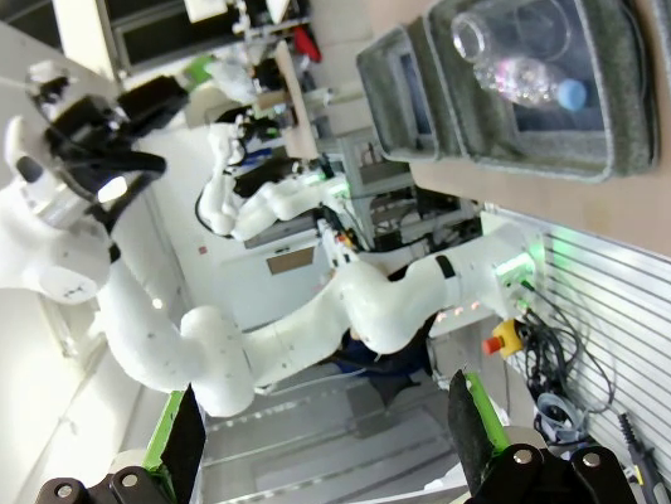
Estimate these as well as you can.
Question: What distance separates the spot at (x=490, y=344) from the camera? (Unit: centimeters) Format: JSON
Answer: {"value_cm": 102.1}

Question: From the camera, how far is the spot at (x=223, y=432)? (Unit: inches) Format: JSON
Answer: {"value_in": 164.4}

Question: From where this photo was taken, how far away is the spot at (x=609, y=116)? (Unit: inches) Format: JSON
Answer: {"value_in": 12.8}

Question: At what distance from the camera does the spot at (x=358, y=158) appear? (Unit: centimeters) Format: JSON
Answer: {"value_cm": 248.2}

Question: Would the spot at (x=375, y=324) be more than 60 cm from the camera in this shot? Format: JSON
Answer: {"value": true}

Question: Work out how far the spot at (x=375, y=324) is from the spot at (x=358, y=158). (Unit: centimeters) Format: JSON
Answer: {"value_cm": 178.9}

